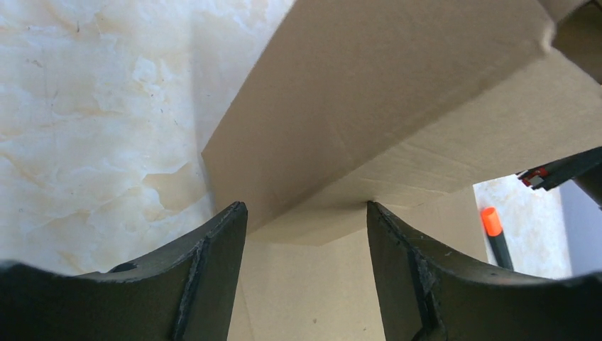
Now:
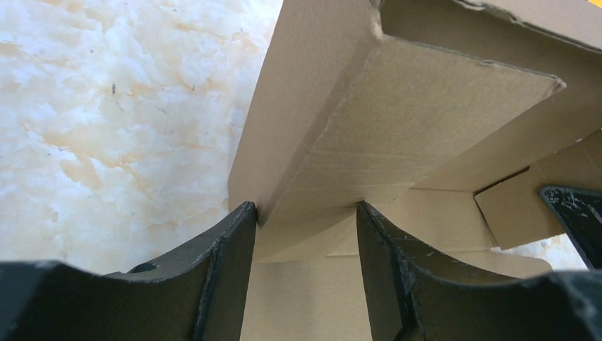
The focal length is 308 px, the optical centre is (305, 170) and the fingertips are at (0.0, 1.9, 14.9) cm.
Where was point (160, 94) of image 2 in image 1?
[26, 38]
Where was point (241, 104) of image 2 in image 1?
[152, 52]
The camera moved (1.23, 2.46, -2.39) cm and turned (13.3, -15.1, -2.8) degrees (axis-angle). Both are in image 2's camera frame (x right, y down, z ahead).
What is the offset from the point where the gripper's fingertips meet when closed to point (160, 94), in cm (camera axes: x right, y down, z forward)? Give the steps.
In image 1: (26, 38)
Lens distortion: small
Corrected for the turn = (26, 38) rotated by (-13.3, 15.1, 2.8) degrees = (163, 122)
Shift in y = 122 − 94 = 28 px
Pixels from centre = 122 − 170 = -48 px
Depth = (focal length × move down − pixels from centre × move ahead) / shift = (308 × 2.46 − (-48) × (-2.39)) / 28 = (757.68 − 114.72) / 28 = 642.96 / 28 = 23.0 cm
Right of the camera = (x − centre x) × depth / focal length = (160 − 305) × 23.0 / 308 = -10.8 cm
Down from the camera = (y − centre y) × depth / focal length = (94 − 170) × 23.0 / 308 = -5.7 cm
From the fingertips = (right, down, depth) − fingertips = (-10.8, -5.7, 23.0) − (0.0, 1.9, 14.9) = (-10.8, -7.6, 8.1) cm
If I closed now, would that point be between the fingertips? no
